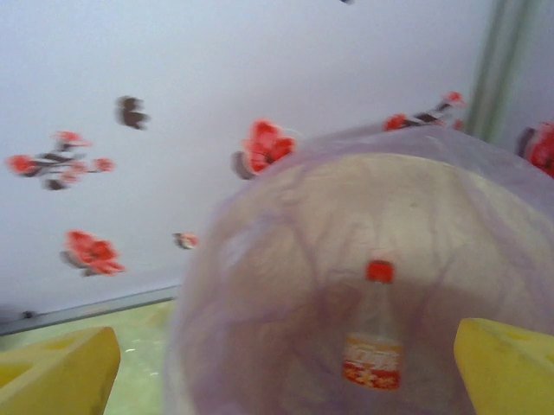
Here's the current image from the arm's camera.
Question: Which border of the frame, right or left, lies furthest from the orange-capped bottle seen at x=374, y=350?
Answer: Left

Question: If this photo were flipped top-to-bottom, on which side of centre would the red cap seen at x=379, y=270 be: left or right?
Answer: Right

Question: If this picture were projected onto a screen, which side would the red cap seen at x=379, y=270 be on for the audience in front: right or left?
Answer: Right

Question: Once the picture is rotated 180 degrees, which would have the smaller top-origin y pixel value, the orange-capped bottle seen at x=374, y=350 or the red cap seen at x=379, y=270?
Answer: The orange-capped bottle

